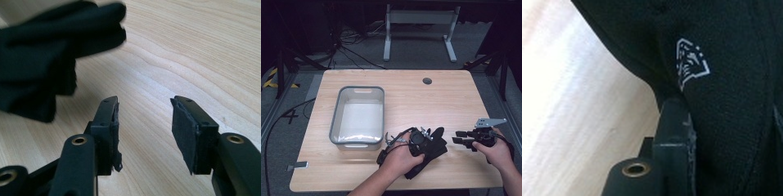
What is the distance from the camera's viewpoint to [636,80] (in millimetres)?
176

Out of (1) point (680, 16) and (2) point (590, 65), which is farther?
(2) point (590, 65)

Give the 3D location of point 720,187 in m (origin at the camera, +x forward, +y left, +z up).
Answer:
(0.089, -0.020, -0.026)

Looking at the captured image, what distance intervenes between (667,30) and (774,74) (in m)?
0.035

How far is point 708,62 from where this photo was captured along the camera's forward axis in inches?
3.67

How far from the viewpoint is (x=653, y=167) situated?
75 millimetres

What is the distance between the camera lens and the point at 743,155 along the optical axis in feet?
0.291

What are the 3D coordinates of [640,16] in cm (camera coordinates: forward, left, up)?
(10.1, 0.3, 2.4)

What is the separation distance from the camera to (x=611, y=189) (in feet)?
0.227

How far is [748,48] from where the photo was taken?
0.300 feet

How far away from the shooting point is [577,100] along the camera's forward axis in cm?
17.3

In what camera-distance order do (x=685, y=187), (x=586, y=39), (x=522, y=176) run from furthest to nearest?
(x=586, y=39)
(x=522, y=176)
(x=685, y=187)

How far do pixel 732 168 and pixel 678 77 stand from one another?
0.106ft

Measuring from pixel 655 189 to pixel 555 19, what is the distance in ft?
0.475

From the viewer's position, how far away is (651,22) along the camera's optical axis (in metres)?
0.101

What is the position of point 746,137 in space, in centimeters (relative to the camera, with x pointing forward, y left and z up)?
(9.0, -2.7, -1.2)

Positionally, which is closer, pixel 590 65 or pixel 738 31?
pixel 738 31

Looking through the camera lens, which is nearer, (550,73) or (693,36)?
(693,36)

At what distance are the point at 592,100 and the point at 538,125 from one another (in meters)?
0.028

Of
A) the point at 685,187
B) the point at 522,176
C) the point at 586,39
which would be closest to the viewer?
the point at 685,187

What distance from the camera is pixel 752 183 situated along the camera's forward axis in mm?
88

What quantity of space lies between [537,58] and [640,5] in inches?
3.88
